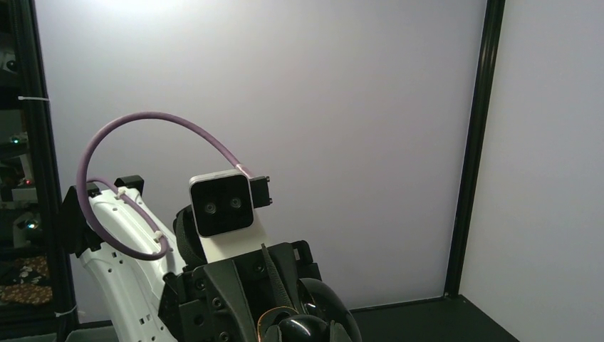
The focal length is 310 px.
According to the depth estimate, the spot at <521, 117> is 70.6 cm from the camera.
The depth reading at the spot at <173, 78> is 64.0 cm.
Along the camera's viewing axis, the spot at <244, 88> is 67.7 cm out.
